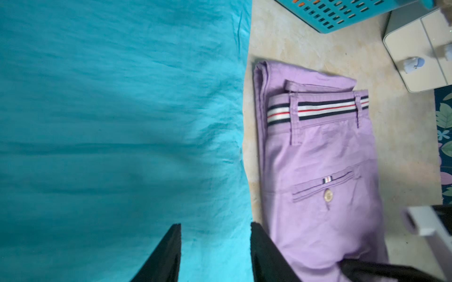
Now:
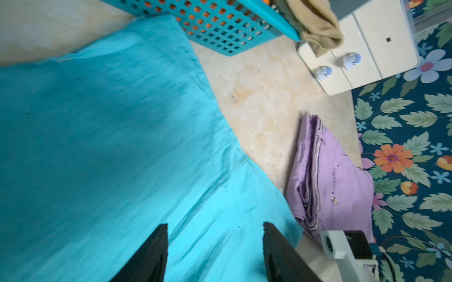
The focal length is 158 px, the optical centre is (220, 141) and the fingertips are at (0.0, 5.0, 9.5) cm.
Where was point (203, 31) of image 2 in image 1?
[316, 1]
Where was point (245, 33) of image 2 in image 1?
[362, 3]
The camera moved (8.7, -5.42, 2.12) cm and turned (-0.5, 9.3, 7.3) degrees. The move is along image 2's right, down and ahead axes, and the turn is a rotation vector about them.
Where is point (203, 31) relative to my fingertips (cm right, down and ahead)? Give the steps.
Same point in image 1: (316, 1)
Lens distortion: small
Corrected for the turn = (316, 1) rotated by (0.5, -9.3, -7.3) degrees = (268, 0)
Disparity in x = 268 − 203 = 65 px
Pixels from centre = 268 − 220 = 48 px
Depth = (focal length × move right − pixels from centre × move ahead) / disparity = (158 × 8.7 − 48 × 2.12) / 65 = (1374.6 − 101.76) / 65 = 1272.84 / 65 = 19.6 cm
Right of the camera ≈ -2.1 cm
Down from the camera ≈ -12.9 cm
From the fingertips = (right, down, depth) − fingertips = (-2.1, -12.9, 19.6) − (0.0, 5.0, 9.5) = (-2.1, -17.9, 10.1) cm
Would the fingertips close on that exact spot? no
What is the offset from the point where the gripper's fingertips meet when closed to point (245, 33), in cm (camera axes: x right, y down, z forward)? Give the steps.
Same point in image 1: (362, 3)
Lens distortion: small
Corrected for the turn = (362, 3) rotated by (0.5, -9.3, -7.3) degrees = (306, 2)
Disparity in x = 306 − 245 = 61 px
Pixels from centre = 306 − 220 = 86 px
Depth = (focal length × move right − pixels from centre × move ahead) / disparity = (158 × 8.7 − 86 × 2.12) / 61 = (1374.6 − 182.32) / 61 = 1192.28 / 61 = 19.5 cm
Right of the camera ≈ 3.1 cm
Down from the camera ≈ -12.5 cm
From the fingertips = (right, down, depth) − fingertips = (3.1, -12.5, 19.5) − (0.0, 5.0, 9.5) = (3.1, -17.5, 10.0) cm
Would the fingertips close on that exact spot? no
